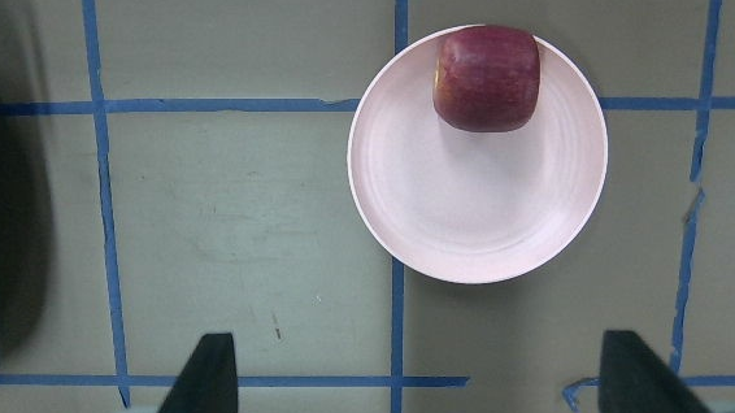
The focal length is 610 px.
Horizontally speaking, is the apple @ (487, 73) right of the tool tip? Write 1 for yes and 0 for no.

1

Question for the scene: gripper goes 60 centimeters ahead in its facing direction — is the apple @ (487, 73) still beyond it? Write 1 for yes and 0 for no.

0

